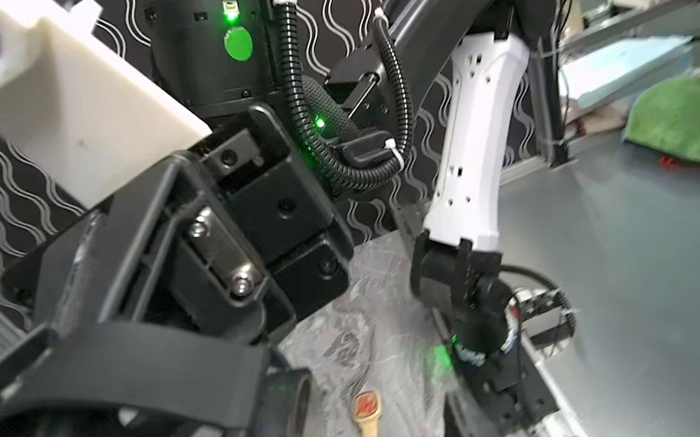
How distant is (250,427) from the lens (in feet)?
0.23

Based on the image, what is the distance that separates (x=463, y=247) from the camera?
0.38m

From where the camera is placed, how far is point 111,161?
5.15 inches

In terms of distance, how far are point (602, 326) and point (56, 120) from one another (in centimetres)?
51.3

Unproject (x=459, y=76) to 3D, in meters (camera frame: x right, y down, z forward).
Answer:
(0.109, -0.134, 0.394)

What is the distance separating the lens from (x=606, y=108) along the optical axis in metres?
0.70

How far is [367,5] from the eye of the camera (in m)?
0.57

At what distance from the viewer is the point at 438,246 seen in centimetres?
40.0

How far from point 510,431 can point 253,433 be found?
1.343ft

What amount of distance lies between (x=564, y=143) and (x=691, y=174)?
0.18m

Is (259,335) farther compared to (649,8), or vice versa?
(649,8)

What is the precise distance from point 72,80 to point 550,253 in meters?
0.57

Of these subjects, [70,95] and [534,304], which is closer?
[70,95]

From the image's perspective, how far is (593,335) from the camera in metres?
0.45

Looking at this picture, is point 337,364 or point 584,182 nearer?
point 337,364

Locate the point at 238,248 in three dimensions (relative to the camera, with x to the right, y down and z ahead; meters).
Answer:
(-0.034, 0.008, 0.127)

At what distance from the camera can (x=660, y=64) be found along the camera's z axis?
2.227ft
